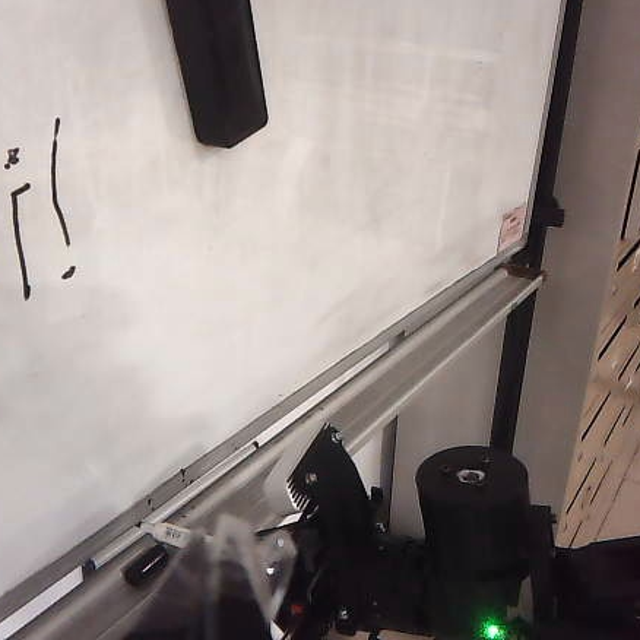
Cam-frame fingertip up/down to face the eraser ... up
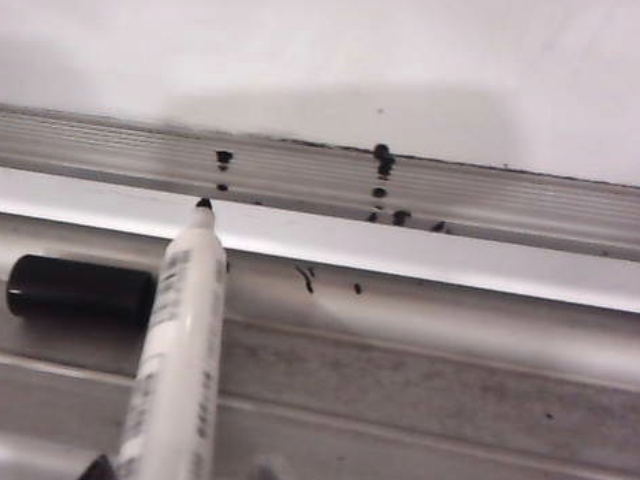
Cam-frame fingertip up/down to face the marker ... up
